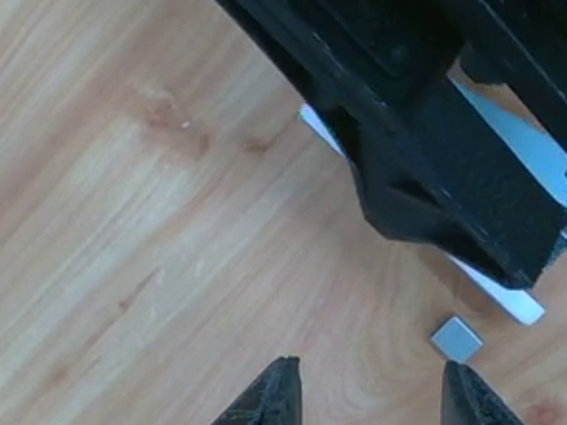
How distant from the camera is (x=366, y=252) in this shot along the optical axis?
29.7 cm

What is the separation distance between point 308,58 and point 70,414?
206 millimetres

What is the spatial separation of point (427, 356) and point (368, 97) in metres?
0.153

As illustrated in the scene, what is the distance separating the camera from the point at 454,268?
0.954ft

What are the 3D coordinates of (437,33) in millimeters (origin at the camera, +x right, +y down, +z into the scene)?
(32, -36, 170)

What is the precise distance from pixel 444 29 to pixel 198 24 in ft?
0.506

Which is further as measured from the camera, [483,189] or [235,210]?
[235,210]

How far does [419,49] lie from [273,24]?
30mm

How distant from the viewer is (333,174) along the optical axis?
30.0cm

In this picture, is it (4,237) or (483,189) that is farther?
(4,237)

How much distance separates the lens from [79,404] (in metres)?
0.318

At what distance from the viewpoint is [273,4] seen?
0.157 m

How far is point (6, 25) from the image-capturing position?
323mm

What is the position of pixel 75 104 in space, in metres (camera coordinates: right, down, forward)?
(-0.074, -0.039, 0.318)

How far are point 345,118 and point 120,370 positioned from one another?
0.542ft

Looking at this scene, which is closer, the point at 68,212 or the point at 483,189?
the point at 483,189

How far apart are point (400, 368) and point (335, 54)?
0.163 meters

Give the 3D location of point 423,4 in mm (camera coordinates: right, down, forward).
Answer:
(29, -42, 169)

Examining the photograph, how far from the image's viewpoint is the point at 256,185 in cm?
30.5

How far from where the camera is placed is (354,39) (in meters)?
0.161

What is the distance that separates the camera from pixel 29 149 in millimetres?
321
